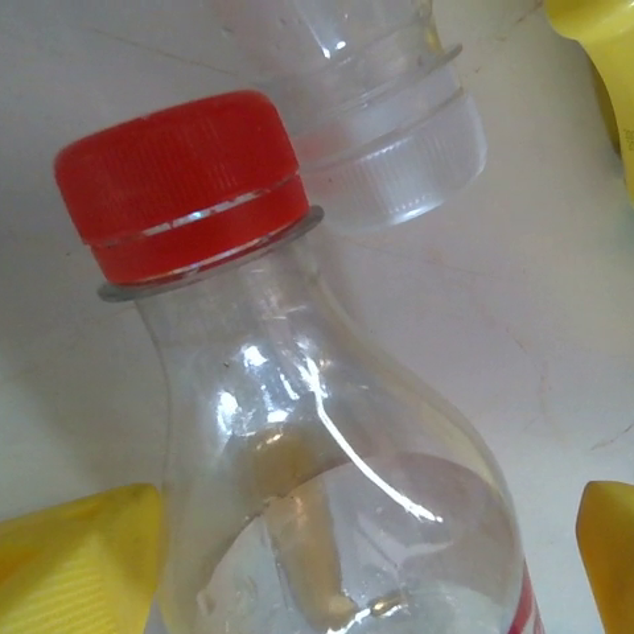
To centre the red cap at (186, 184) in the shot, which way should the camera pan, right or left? Left.
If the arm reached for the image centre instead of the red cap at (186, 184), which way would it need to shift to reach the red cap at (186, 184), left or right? Left.
